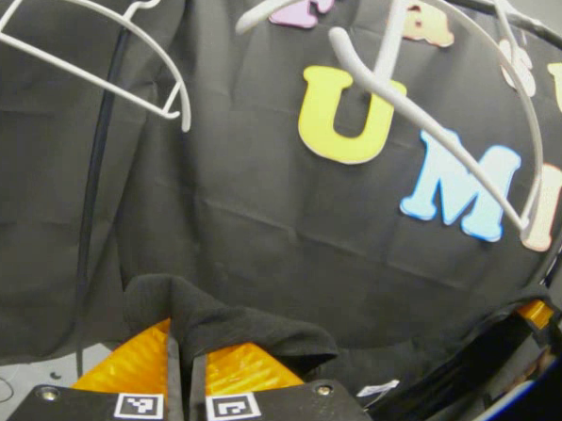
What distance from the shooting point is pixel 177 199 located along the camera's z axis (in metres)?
0.951

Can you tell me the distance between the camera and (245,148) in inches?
34.61

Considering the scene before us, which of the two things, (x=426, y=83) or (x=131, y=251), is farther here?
(x=131, y=251)

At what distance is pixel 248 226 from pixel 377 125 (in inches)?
19.82

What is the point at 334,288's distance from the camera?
887 mm

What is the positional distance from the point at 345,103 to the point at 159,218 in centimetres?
74.2

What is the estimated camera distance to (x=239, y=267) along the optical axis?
0.940 metres

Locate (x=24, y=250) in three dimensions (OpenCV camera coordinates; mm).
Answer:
(-748, 175, 662)

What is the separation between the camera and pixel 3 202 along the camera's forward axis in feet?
1.814

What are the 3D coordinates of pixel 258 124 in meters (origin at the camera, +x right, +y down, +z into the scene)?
(-0.058, -0.287, 0.860)

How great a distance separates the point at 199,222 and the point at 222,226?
0.081 m

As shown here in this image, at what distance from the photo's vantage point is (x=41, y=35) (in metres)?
0.458

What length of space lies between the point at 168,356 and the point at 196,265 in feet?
3.044

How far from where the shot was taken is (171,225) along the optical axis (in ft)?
3.197

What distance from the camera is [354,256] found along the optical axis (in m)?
0.860

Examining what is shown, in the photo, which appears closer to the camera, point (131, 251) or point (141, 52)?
point (141, 52)
